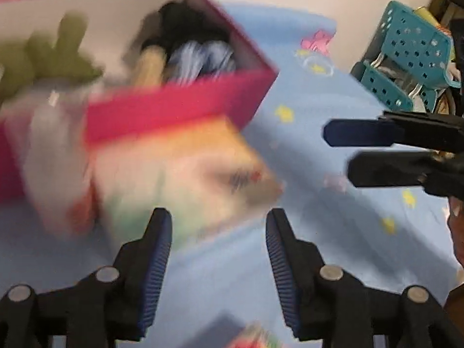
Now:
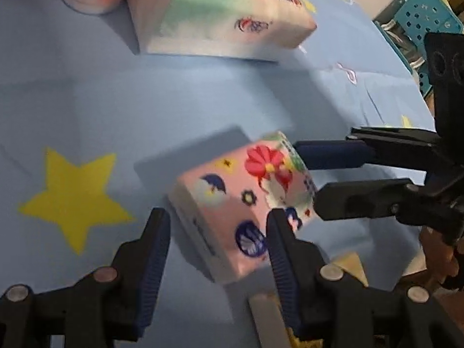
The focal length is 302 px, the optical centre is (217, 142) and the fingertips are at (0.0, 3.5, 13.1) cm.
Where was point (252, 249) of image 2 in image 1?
out of view
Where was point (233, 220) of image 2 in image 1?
out of view
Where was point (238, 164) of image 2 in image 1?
out of view
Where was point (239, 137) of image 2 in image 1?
[226, 328]
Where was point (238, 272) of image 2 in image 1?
out of view
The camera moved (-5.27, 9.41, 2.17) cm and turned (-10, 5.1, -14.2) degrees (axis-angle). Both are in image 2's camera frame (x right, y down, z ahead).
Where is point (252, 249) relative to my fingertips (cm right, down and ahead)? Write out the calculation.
Match in image 1: out of view, so can't triangulate
Depth: about 12.5 cm
Right of the camera: about 1.5 cm
Down from the camera: about 4.6 cm
From the fingertips = (right, down, depth) - fingertips = (1.5, 4.6, 12.5) - (0.0, 3.5, 13.1) = (1.5, 1.1, -0.6) cm
If I closed now, would that point be between the fingertips? yes
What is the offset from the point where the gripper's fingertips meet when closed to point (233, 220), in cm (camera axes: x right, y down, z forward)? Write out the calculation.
Match in image 1: out of view, so can't triangulate
Depth: about 12.7 cm
Right of the camera = (x - centre x) * depth / focal length = (233 - 217) * 12.7 / 302 = 0.7 cm
Down from the camera = (y - centre y) * depth / focal length = (220 - 142) * 12.7 / 302 = 3.3 cm
From the fingertips = (right, down, depth) - fingertips = (0.7, 3.3, 12.7) - (0.0, 3.5, 13.1) = (0.7, -0.2, -0.4) cm
If I closed now, would that point be between the fingertips? yes
